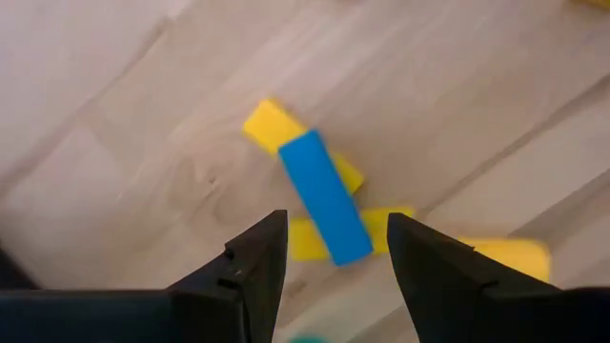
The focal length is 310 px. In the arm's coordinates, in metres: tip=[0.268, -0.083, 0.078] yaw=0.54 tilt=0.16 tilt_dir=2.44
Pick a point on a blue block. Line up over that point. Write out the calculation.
Blue block: at (325, 198)
Going straight down, the gripper lands at: (332, 183)
Offset right in the image ≈ -0.004 m
Offset up in the image ≈ -0.009 m
Image right, in the arm's axes = (cos(yaw), sin(yaw)) = (cos(0.54), sin(0.54)) = (0.858, 0.514)
Image up, in the arm's axes = (-sin(yaw), cos(yaw)) = (-0.514, 0.858)
Move = offset right × image right + offset up × image up = -0.004 × (0.858, 0.514) + (-0.009) × (-0.514, 0.858) = (0.001, -0.010) m
New position = tip + move = (0.268, -0.083) + (0.001, -0.010) = (0.269, -0.093) m
Distance to move = √(0.001² + (-0.010)²) = 0.010 m
Lined up to begin with (within 0.02 m)? 0.010 < 0.02, so yes
